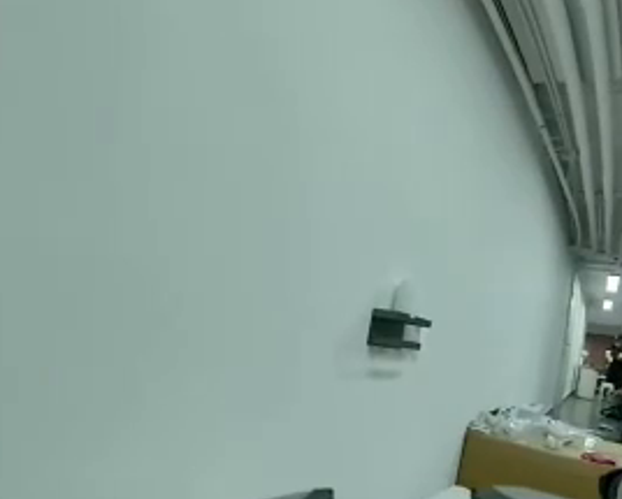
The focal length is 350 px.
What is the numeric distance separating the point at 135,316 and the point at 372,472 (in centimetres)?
79.2

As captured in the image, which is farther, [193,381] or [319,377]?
[319,377]

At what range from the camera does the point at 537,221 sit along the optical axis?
7.125ft

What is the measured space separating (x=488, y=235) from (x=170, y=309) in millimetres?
1375

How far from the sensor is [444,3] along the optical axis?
115.2cm

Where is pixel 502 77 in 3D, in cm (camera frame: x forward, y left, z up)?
(160.3, -92.6, 93.9)

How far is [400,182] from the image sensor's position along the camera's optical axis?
974 millimetres

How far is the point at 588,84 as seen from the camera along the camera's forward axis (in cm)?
158.3

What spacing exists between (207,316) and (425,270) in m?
0.727

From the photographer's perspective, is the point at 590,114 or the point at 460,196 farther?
the point at 590,114

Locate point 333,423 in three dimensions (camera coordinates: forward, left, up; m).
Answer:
(0.787, -0.039, -0.419)

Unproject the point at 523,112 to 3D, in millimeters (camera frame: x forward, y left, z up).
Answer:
(1891, -1243, 908)

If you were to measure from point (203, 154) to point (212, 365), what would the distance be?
0.349 meters

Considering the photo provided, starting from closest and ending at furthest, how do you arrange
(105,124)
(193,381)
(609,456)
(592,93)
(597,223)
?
1. (105,124)
2. (193,381)
3. (609,456)
4. (592,93)
5. (597,223)

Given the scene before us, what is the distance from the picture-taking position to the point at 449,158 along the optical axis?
1.182 m

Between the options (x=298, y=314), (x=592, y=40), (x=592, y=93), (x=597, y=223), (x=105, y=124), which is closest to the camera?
(x=105, y=124)

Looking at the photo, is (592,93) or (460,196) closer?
(460,196)

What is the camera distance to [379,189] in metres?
0.912

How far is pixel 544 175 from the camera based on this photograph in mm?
2328

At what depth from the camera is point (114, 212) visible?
50.4 cm

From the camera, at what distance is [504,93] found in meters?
1.617

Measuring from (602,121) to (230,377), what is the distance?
2385 mm

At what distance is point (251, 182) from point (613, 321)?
19.590 ft
